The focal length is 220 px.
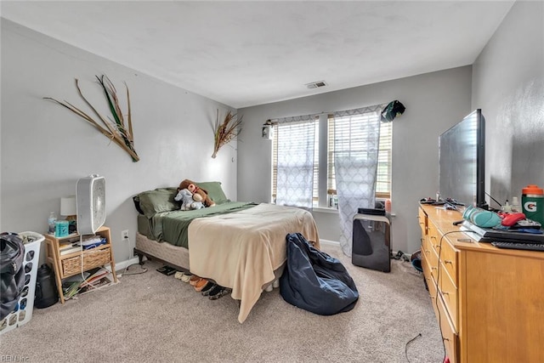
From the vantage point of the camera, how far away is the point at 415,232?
3018mm

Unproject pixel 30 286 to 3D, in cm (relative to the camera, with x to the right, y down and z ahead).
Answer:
(-197, 86, 179)

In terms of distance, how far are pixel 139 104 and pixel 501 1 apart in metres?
3.76

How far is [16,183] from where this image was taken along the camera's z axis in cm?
200

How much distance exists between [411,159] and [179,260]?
3228 mm

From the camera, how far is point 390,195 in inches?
126

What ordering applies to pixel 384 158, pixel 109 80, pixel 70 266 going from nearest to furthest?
pixel 70 266, pixel 109 80, pixel 384 158

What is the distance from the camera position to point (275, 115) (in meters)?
4.13

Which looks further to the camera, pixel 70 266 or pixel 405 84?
pixel 405 84

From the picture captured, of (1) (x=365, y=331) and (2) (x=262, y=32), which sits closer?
(1) (x=365, y=331)

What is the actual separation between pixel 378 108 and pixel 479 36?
1.21 meters

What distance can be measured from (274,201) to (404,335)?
2.88 metres

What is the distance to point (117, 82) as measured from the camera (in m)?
2.70

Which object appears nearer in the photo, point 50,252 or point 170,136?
point 50,252

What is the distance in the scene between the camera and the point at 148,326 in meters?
1.73

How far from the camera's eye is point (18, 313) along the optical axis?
1.69 meters

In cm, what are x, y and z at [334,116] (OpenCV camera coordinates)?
(101, -105, 354)

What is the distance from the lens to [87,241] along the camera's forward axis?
221 cm

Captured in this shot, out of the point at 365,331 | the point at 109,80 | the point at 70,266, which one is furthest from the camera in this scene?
the point at 109,80

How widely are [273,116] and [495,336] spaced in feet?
12.6

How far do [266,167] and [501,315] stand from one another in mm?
3603

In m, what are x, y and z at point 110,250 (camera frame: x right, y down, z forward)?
(-1.71, 0.73, 2.33)

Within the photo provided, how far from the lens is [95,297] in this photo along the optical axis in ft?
6.91
